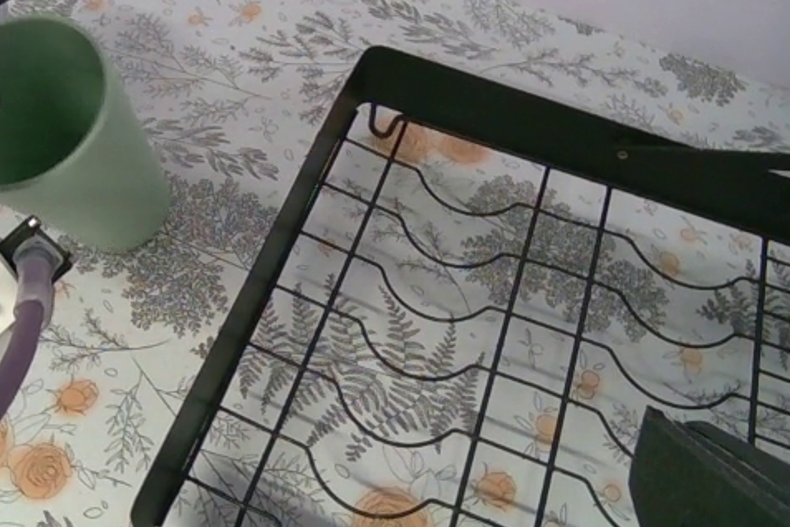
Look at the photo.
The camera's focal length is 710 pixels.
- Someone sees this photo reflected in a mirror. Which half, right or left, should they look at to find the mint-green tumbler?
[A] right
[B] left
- [A]
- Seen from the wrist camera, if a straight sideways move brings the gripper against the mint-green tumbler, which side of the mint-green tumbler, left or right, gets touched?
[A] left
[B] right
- [B]
